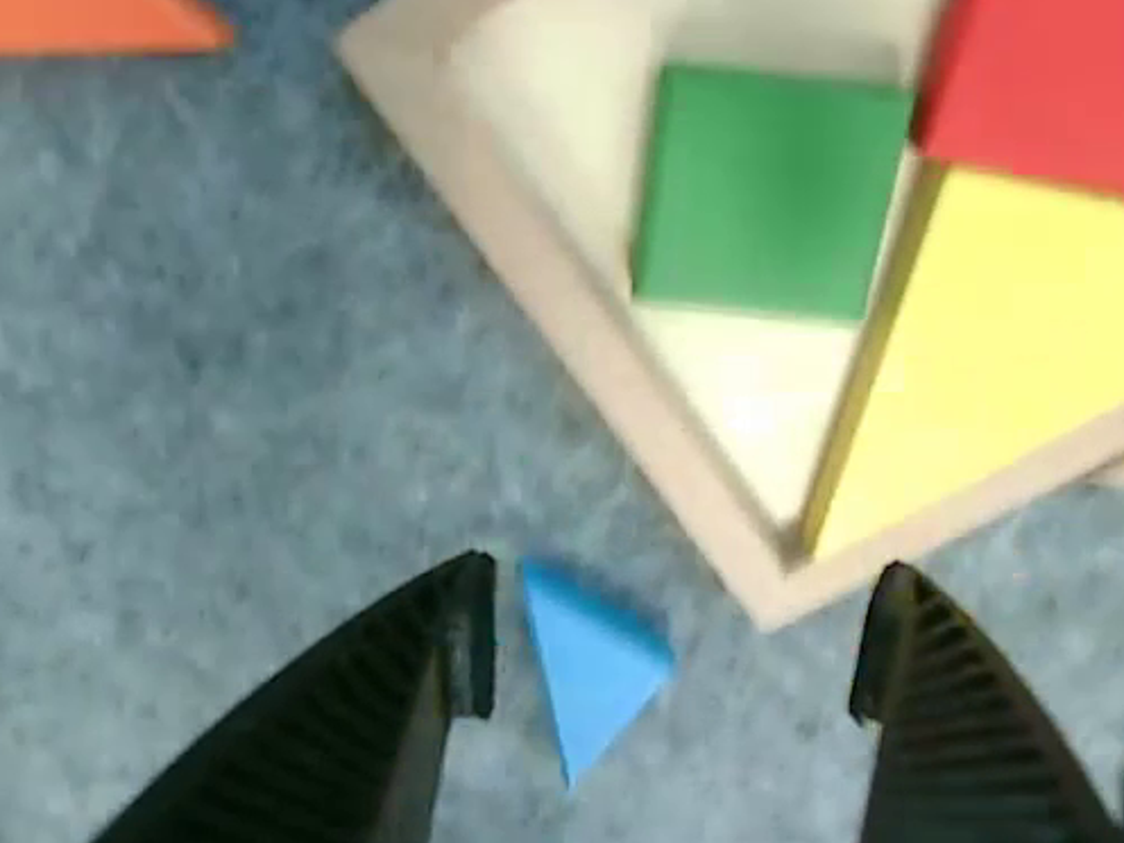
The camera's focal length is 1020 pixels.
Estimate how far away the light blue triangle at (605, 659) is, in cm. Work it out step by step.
Real size ≈ 2.3 cm
Opposite edges: (545, 673), (666, 645)
Size in the image = √((666 - 545)² + (673 - 645)²) = 124 px
Distance from the camera = focal length × real size / size in the image = 1020 × 2.3 / 124 = 18.9 cm
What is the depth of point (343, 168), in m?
0.156
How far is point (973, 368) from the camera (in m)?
0.159
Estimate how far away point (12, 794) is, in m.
0.208
